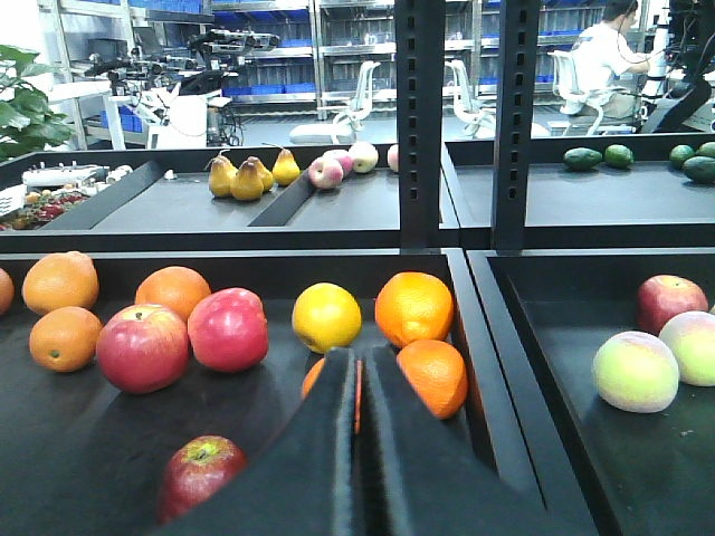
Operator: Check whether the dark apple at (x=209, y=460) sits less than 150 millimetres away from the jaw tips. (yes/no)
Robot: No
